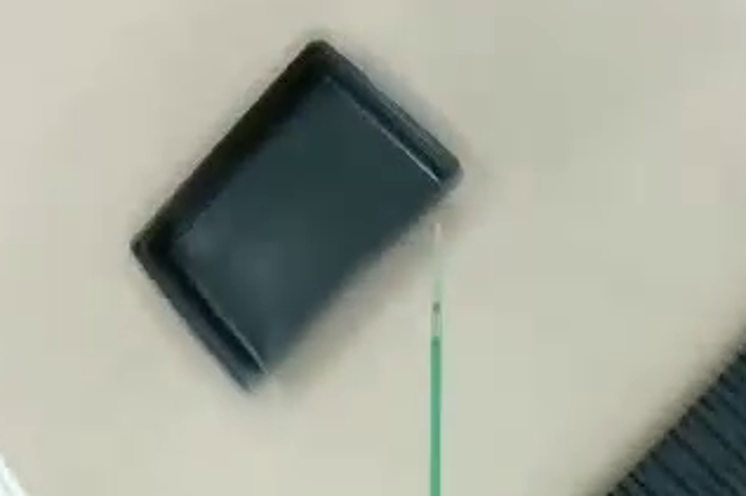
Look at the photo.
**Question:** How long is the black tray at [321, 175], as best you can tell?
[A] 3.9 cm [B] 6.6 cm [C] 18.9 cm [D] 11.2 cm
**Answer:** C

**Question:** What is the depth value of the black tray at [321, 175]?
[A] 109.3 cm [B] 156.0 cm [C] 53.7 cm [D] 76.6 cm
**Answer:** C

